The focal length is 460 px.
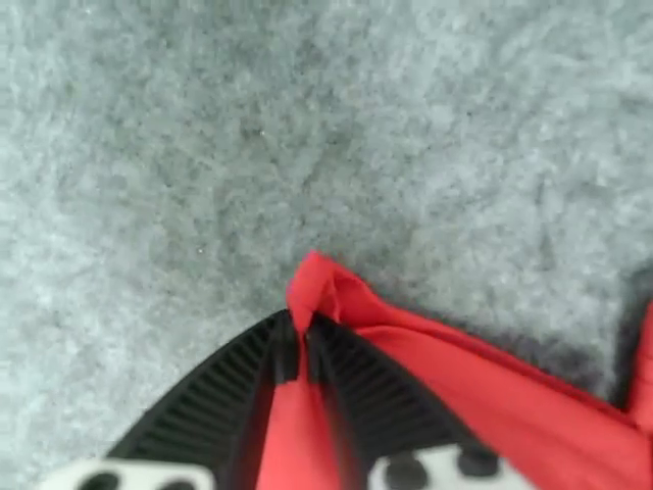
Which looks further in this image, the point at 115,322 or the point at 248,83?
the point at 115,322

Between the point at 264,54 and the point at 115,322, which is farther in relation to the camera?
the point at 115,322

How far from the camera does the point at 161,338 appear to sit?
5.41 inches

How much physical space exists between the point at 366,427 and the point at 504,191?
69mm

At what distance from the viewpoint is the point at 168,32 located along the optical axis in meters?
0.116

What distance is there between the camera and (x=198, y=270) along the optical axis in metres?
0.131

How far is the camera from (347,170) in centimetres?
12.0

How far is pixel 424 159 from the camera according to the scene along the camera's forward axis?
0.118 metres

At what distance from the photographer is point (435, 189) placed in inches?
4.71

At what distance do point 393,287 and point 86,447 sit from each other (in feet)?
0.369

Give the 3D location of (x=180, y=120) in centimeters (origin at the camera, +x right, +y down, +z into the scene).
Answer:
(-3.8, -3.3, 12.1)

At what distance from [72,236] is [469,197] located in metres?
0.111

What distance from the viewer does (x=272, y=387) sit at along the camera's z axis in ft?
0.381

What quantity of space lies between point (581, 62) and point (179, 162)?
0.103 metres

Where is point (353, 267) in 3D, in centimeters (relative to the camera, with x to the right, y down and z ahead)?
(0.8, 0.6, 12.6)

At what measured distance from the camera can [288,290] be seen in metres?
0.129

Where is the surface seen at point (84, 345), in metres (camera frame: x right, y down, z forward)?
(-0.073, 0.030, 0.141)

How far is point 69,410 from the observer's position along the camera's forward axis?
0.482 ft

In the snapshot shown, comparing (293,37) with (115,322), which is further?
(115,322)

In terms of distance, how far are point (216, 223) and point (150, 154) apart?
25 mm
